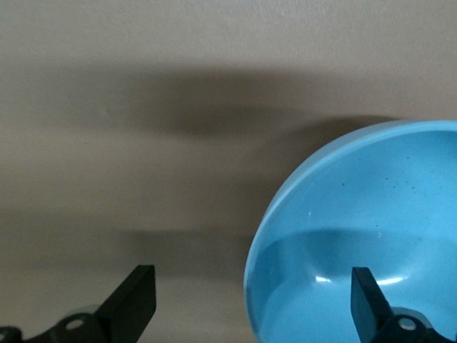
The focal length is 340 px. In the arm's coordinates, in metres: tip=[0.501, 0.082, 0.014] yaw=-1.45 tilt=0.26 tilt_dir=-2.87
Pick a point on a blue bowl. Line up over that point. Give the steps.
Blue bowl: pixel (412, 213)
Where the gripper would land: (254, 274)
Gap right in the picture ≈ 0.082 m
Gap up in the picture ≈ 0.022 m
Picture right, in the arm's axes = (cos(yaw), sin(yaw)) = (cos(-1.45), sin(-1.45)) = (0.121, -0.993)
Picture up, in the arm's axes = (-sin(yaw), cos(yaw)) = (0.993, 0.121)
Move = gap right × picture right + gap up × picture up = 0.082 × (0.121, -0.993) + 0.022 × (0.993, 0.121) = (0.032, -0.079) m
New position = tip + move = (0.501, 0.082) + (0.032, -0.079) = (0.533, 0.003) m
Distance to move = √(0.032² + (-0.079)²) = 0.085 m
Lined up before the move (within 0.02 m)? 0.085 ≥ 0.02, so no
